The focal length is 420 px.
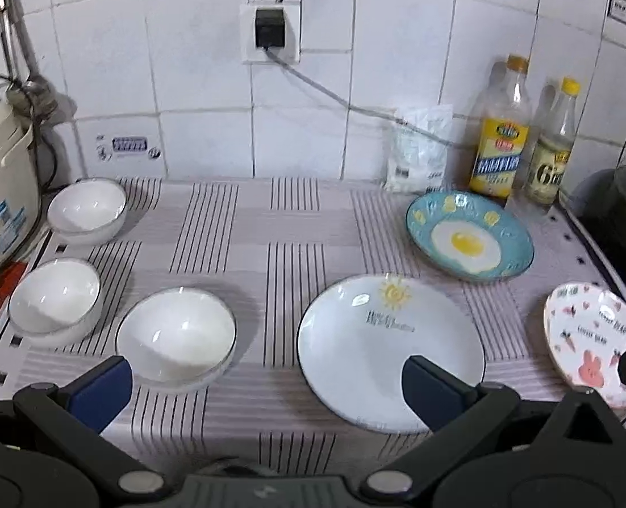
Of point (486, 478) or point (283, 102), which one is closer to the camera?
point (486, 478)

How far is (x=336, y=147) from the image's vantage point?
66.7cm

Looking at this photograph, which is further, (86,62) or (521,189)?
(521,189)

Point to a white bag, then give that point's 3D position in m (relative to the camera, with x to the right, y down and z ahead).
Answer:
(418,149), at (0.164, -0.159, 0.622)

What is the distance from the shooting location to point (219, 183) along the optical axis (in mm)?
665

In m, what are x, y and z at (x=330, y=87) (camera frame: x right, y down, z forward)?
(0.030, -0.248, 0.597)

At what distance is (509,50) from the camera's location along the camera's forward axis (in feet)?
1.842

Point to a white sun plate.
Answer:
[388, 347]

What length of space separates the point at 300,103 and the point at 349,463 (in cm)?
49.4

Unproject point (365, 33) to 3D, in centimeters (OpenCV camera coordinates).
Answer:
(8.2, -31.3, 54.4)

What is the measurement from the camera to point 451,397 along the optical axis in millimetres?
103

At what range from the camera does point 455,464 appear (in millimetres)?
65

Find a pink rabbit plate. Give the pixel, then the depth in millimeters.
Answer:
(599,339), 462 millimeters

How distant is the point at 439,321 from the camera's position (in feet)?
1.546

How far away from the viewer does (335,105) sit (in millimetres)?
618

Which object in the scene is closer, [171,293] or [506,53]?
[171,293]

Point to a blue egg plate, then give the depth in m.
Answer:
(469, 238), 0.600 m

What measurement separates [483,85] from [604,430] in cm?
65.4

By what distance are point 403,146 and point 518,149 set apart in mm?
189

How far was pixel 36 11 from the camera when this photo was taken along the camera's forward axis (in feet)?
1.469

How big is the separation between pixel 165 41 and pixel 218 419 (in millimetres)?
499
